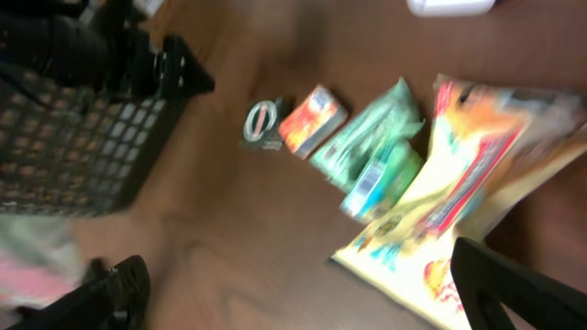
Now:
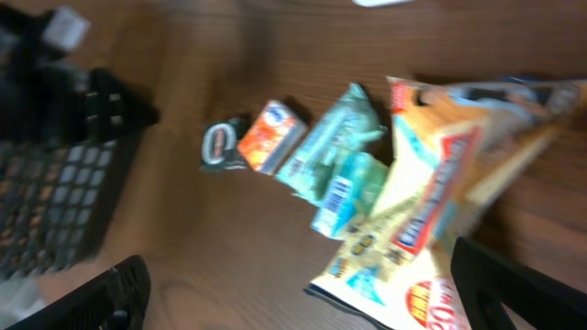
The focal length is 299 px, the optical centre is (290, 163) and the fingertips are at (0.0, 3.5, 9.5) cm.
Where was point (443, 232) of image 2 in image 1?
[466, 222]
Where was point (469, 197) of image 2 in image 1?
[496, 196]
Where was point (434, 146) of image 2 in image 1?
[469, 142]
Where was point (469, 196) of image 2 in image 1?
[496, 195]
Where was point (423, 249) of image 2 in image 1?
[446, 232]
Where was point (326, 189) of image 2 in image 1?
[358, 176]
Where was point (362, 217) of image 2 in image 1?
[390, 204]
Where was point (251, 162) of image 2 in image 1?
[288, 144]
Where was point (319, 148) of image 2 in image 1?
[357, 136]
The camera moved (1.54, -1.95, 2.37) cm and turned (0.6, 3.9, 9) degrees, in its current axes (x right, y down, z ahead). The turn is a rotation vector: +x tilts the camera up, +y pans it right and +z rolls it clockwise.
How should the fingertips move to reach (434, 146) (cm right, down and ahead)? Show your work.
Match in image 1: (469, 142)
Lens distortion: small
Corrected for the turn = (469, 142) rotated by (-0.6, -3.9, -9) degrees = (437, 121)
Parallax in y = 121 − 146 = -25 px
Pixels from centre = 121 − 163 = -42 px
Depth = (focal length × move down − pixels from centre × move ahead) / parallax = (299 × (-1.95) − (-42) × 2.37) / (-25) = (-583.05 − (-99.54)) / (-25) = -483.51 / (-25) = 19.3 cm
Right of the camera = (x − centre x) × depth / focal length = (434 − 290) × 19.3 / 299 = 9.3 cm
Down from the camera = (y − centre y) × depth / focal length = (146 − 163) × 19.3 / 299 = -1.1 cm
Offset = (right, down, depth) − fingertips = (9.3, -1.1, 19.3) − (0.0, 3.5, 9.5) = (9.3, -4.6, 9.8) cm
If I closed now, would that point be between the fingertips? no
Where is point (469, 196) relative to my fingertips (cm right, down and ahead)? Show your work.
Match in image 1: (496, 195)
Lens distortion: small
Corrected for the turn = (496, 195) rotated by (-0.6, -3.9, -9) degrees = (470, 167)
Parallax in y = 167 − 196 = -29 px
Pixels from centre = 167 − 163 = 4 px
Depth = (focal length × move down − pixels from centre × move ahead) / parallax = (299 × (-1.95) − 4 × 2.37) / (-29) = (-583.05 − 9.48) / (-29) = -592.53 / (-29) = 20.4 cm
Right of the camera = (x − centre x) × depth / focal length = (469 − 290) × 20.4 / 299 = 12.2 cm
Down from the camera = (y − centre y) × depth / focal length = (196 − 163) × 20.4 / 299 = 2.3 cm
Offset = (right, down, depth) − fingertips = (12.2, 2.3, 20.4) − (0.0, 3.5, 9.5) = (12.2, -1.2, 10.9) cm
If I closed now, would that point be between the fingertips? no
